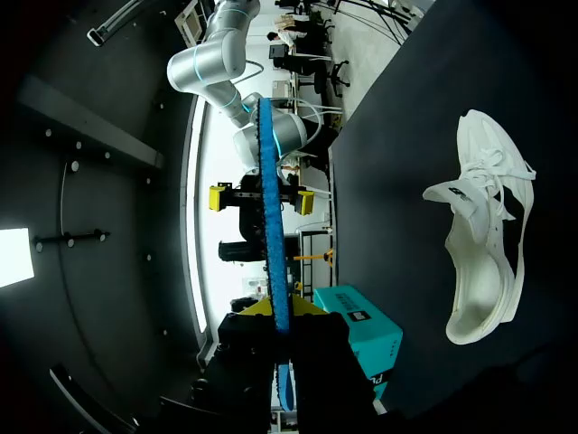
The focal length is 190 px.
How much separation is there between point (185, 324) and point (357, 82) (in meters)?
4.75

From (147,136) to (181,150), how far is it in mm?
755

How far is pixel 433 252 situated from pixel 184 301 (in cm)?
354.8

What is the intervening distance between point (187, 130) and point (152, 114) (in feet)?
2.73

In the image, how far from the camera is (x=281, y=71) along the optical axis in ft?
10.45

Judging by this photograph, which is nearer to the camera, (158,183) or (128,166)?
(128,166)

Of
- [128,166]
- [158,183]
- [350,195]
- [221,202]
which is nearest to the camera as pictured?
[221,202]

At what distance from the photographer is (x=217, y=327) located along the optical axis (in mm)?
3265

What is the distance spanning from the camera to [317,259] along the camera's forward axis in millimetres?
3326

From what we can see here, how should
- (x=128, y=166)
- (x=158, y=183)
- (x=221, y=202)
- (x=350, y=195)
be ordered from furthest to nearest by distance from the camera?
(x=158, y=183), (x=128, y=166), (x=350, y=195), (x=221, y=202)

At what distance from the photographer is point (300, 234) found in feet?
9.19

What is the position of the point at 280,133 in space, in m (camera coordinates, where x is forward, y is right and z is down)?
(0.406, -0.016, -0.203)

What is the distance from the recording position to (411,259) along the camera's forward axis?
355mm

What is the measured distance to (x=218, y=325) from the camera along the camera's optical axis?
128.51 inches

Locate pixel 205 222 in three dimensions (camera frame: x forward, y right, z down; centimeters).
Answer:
(323.9, -147.9, 1.8)

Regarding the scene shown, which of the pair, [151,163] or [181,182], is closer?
[151,163]

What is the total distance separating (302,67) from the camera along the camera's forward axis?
7.414 ft

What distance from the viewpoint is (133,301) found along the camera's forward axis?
2.01 metres

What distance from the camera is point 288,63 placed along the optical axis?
229.7cm

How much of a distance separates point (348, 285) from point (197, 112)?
11.980 feet

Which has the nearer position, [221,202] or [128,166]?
[221,202]

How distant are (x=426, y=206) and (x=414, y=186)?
5.6 centimetres

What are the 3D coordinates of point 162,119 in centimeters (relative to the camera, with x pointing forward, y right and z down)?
(268.0, -238.8, -194.8)
